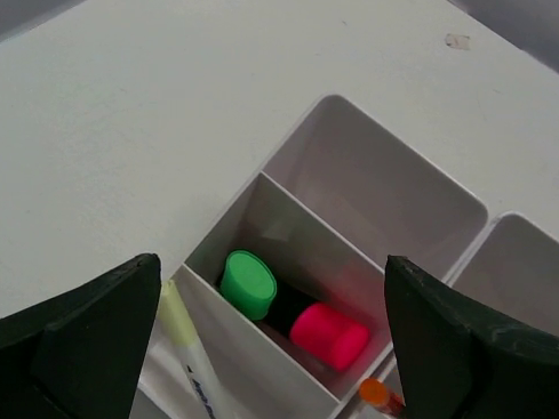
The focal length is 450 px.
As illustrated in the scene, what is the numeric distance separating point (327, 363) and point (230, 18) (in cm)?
32.3

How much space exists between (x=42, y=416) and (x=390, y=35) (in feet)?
1.476

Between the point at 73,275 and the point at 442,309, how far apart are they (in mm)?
248

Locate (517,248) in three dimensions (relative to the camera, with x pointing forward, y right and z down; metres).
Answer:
(0.207, 0.112, 0.018)

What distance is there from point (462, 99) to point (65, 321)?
1.377 feet

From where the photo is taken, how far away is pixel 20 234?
0.937 feet

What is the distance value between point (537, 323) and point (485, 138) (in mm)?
223

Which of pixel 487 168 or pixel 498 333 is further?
pixel 487 168

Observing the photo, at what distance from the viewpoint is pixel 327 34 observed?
1.407ft

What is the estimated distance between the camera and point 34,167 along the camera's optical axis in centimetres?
30.9

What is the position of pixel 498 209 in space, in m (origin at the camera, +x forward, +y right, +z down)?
(0.372, 0.184, 0.000)

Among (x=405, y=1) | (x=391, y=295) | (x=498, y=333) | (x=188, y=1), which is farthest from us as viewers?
(x=405, y=1)

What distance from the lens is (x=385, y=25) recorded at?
1.485 ft

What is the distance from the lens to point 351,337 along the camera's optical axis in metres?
0.217

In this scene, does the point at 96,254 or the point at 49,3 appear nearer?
the point at 96,254

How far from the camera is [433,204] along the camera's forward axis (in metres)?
0.214

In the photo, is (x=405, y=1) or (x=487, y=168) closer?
(x=487, y=168)

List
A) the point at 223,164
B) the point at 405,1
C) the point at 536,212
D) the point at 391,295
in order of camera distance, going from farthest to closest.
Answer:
the point at 405,1, the point at 536,212, the point at 223,164, the point at 391,295

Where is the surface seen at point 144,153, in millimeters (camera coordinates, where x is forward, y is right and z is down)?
(330, -99, -41)

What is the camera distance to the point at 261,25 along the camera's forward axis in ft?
1.368

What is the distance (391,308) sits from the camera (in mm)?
139

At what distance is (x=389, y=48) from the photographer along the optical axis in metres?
0.438

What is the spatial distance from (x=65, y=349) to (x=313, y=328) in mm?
154
